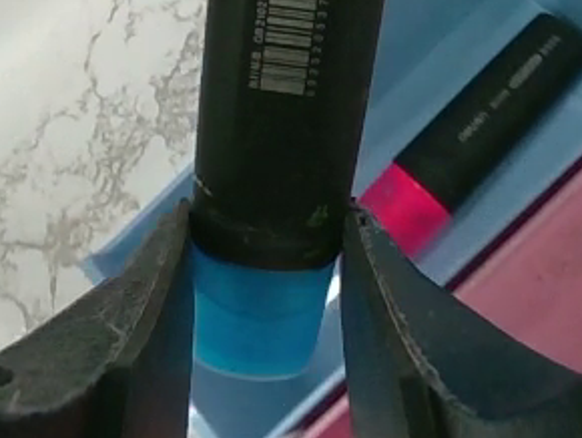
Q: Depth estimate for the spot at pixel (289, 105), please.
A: Roughly 11.7 centimeters from the viewpoint.
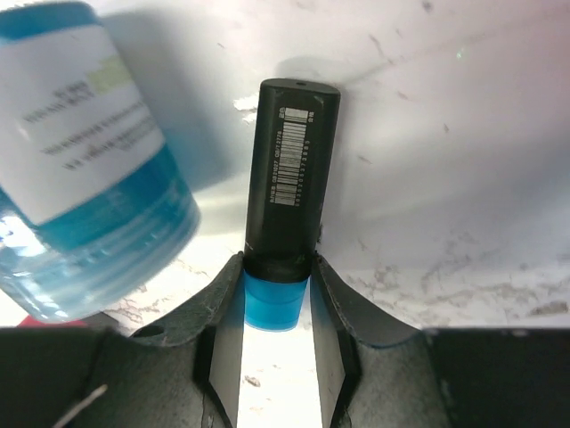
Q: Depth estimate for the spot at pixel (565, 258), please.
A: Roughly 12.6 centimeters from the viewpoint.
